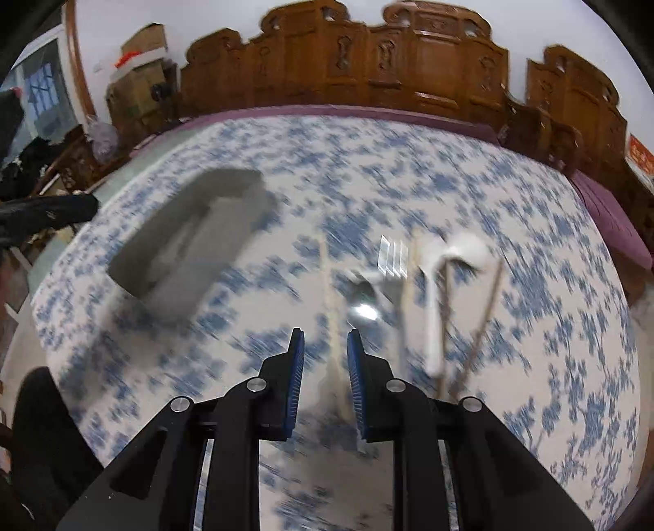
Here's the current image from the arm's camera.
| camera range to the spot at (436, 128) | 79.3 centimeters. |
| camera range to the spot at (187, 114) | 141.1 centimeters. |
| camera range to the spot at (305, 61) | 97.1 centimeters. |
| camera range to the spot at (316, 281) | 24.0 centimeters. |
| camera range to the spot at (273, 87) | 111.5 centimeters. |
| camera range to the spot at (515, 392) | 15.0 centimeters. |
